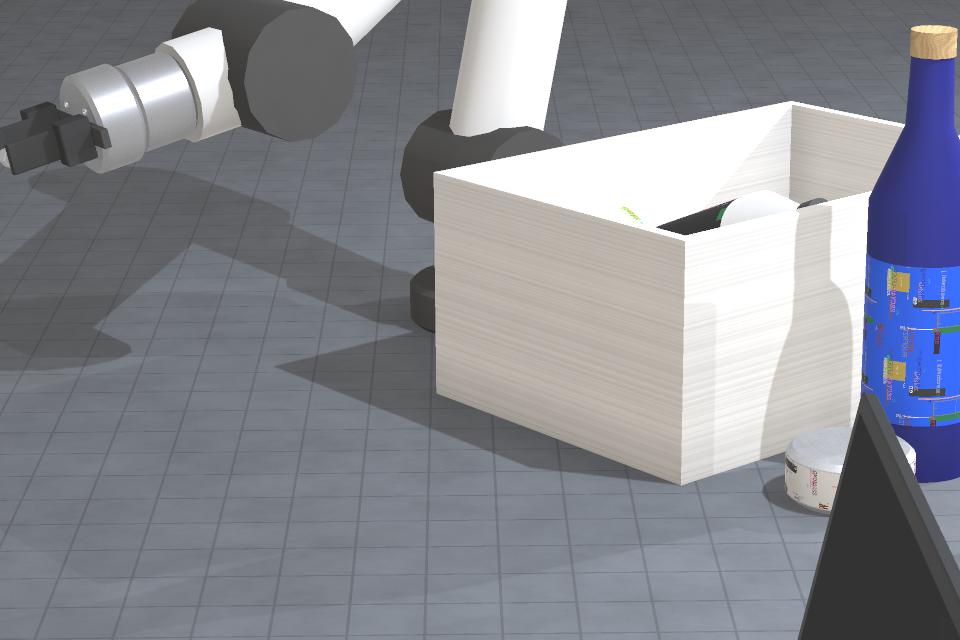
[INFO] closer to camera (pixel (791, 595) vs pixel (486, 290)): pixel (791, 595)
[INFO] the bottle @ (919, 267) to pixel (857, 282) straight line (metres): 0.12
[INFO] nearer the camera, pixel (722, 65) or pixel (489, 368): pixel (489, 368)
